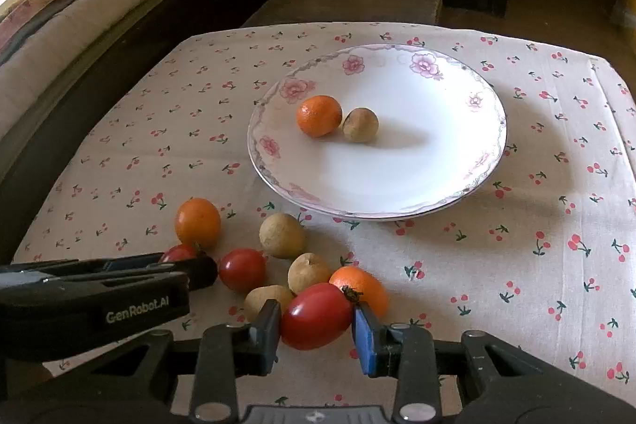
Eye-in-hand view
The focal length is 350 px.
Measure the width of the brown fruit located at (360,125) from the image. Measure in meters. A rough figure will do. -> About 0.03 m.
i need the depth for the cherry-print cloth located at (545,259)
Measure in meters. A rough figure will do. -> Approximately 0.19 m.
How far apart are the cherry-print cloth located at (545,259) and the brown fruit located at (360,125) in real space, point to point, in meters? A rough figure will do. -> Approximately 0.16 m.
